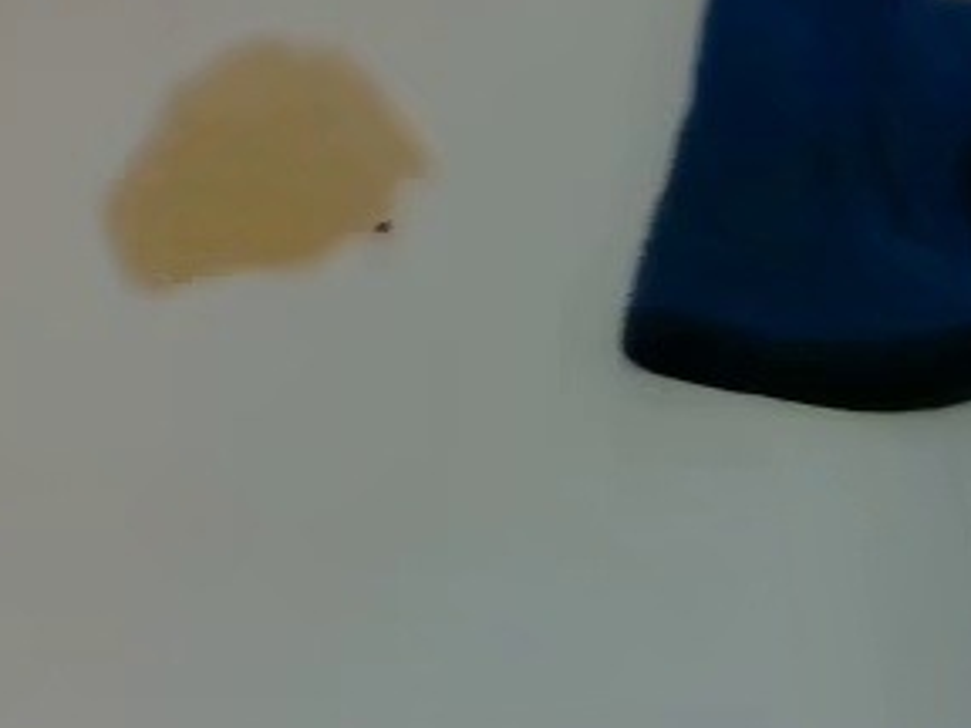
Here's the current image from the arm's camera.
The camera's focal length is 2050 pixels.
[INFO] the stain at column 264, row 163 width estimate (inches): 3.2
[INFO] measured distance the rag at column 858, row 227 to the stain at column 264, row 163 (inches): 6.2
